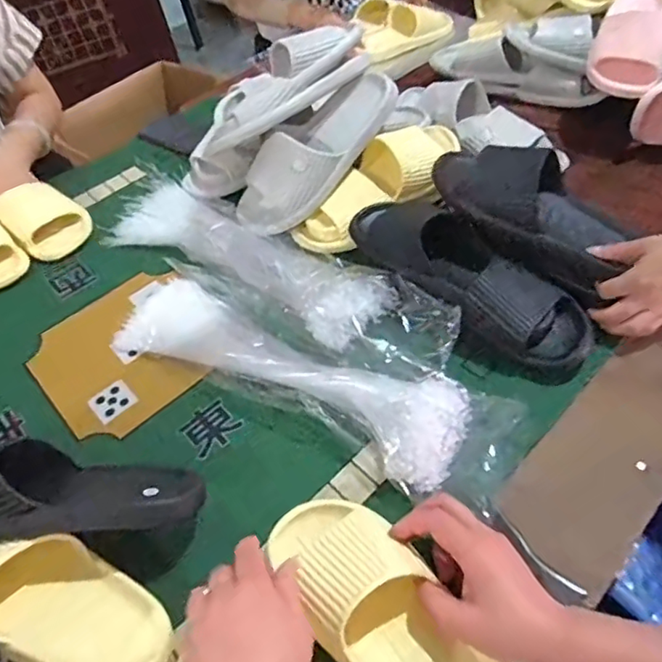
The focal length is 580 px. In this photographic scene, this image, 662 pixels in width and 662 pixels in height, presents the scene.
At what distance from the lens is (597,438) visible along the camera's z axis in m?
0.656

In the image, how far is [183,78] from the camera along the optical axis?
150.8 cm

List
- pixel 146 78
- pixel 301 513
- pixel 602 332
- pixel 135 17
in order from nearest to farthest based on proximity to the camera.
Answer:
pixel 301 513, pixel 602 332, pixel 146 78, pixel 135 17

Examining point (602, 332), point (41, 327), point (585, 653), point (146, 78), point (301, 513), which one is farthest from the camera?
point (146, 78)

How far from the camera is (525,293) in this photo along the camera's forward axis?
63.4 cm

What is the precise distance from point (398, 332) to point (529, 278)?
0.529ft

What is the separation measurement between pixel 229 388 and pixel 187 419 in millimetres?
55

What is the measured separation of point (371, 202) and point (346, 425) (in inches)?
12.87

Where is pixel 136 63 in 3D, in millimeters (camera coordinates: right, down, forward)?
(-834, -1153, 2401)

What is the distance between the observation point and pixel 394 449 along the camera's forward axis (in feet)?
1.814

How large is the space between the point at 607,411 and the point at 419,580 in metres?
0.310

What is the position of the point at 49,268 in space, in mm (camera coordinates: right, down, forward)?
(-415, -97, 865)

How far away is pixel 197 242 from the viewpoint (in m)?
0.790

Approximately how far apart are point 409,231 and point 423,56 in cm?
72.7

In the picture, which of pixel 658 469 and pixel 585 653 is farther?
pixel 658 469

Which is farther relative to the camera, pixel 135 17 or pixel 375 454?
pixel 135 17

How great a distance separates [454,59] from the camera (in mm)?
1028

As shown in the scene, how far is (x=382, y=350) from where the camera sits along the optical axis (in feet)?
2.015

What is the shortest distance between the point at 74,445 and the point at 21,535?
16.4cm

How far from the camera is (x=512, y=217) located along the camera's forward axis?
631 mm

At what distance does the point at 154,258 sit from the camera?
2.673 ft

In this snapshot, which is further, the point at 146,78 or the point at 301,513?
the point at 146,78

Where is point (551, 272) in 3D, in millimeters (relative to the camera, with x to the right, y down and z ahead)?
(249, -67, 636)
